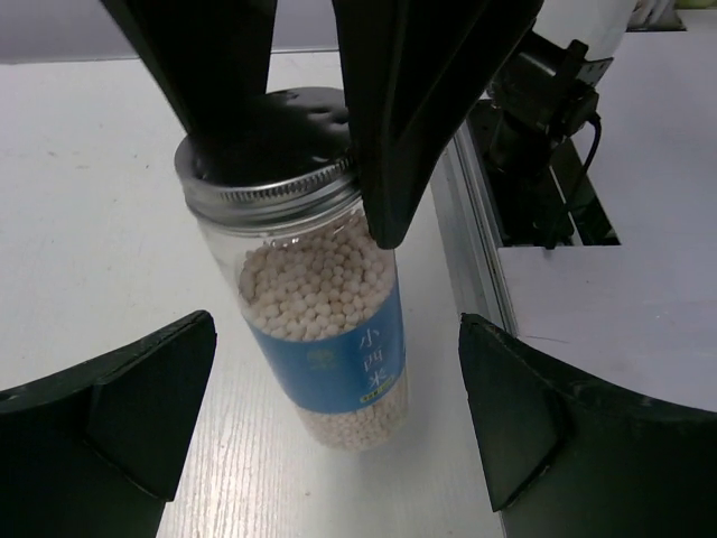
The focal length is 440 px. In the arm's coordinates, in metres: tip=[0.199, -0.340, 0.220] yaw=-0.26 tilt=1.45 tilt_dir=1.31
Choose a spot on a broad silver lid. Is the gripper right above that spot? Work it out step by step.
Broad silver lid: at (275, 176)
Going straight down, the gripper lands at: (334, 322)
Error right in the picture ≈ -0.013 m
Error up in the picture ≈ 0.009 m
Picture right, in the arm's axes = (cos(yaw), sin(yaw)) = (cos(-0.26), sin(-0.26)) = (0.966, -0.257)
Picture up, in the arm's axes = (-sin(yaw), cos(yaw)) = (0.257, 0.966)
Move = error right · picture right + error up · picture up = -0.013 · (0.966, -0.257) + 0.009 · (0.257, 0.966) = (-0.010, 0.012) m
New position = tip + move = (0.199, -0.340) + (-0.010, 0.012) = (0.189, -0.328) m
Length of the move = √((-0.010)² + 0.012²) = 0.016 m
Lined up (within 0.02 m)? 0.016 < 0.02, so yes
